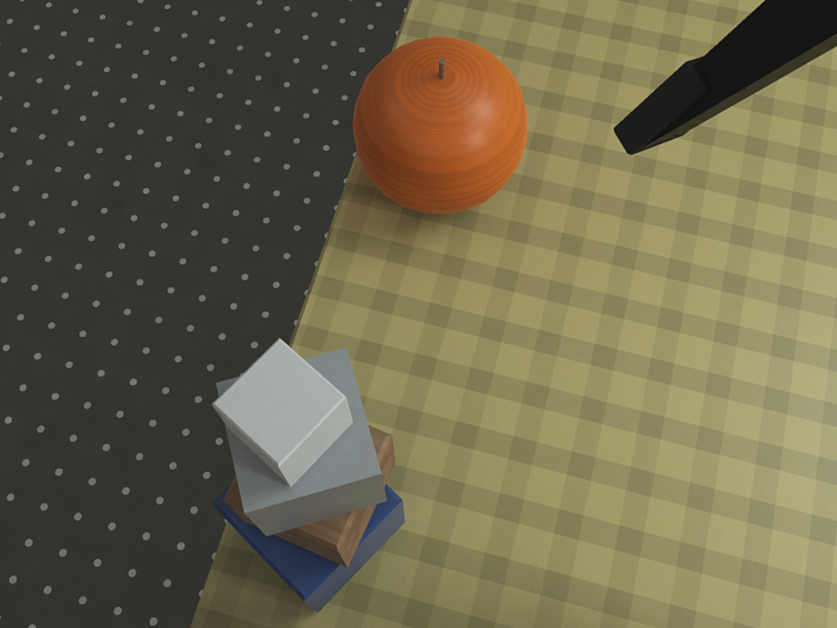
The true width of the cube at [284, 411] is 3.1 centimetres.
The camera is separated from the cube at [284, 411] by 23.5 centimetres.
